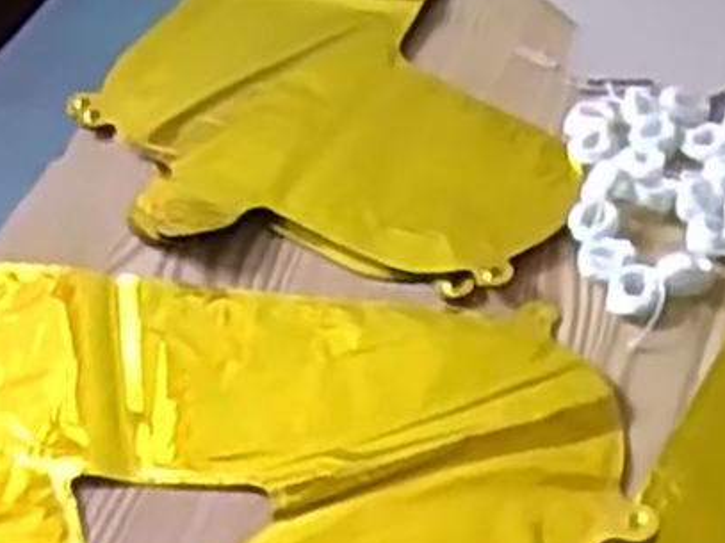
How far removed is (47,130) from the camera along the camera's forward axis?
2.457 ft

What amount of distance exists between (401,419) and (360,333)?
0.170ft

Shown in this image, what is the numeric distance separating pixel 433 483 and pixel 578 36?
295 mm

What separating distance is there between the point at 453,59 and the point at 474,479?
27.5 cm

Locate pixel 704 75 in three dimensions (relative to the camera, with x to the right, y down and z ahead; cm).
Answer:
(16.5, -9.5, 63.9)

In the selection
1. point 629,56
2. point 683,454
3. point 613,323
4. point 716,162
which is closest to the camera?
point 683,454

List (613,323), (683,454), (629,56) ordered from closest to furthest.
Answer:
1. (683,454)
2. (613,323)
3. (629,56)

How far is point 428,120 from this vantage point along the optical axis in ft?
2.060

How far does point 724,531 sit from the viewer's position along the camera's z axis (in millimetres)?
441

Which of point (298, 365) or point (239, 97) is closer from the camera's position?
point (298, 365)

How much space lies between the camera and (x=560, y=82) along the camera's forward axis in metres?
0.657

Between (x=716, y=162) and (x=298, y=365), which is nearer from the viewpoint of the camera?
(x=298, y=365)

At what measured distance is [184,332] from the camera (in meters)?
0.548

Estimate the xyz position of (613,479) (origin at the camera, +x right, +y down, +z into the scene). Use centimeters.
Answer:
(8.7, 7.2, 46.3)

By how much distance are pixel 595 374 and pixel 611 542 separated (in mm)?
77

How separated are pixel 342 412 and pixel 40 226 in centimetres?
19.7

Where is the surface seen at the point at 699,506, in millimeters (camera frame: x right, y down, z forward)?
(113, 79, 450)

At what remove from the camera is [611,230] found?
1.823 ft

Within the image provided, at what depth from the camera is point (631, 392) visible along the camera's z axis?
1.623 ft

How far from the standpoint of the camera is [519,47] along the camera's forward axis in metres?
0.678

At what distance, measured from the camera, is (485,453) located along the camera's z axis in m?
0.481

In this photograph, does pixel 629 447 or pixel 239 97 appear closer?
pixel 629 447

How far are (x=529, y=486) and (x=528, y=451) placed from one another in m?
0.015
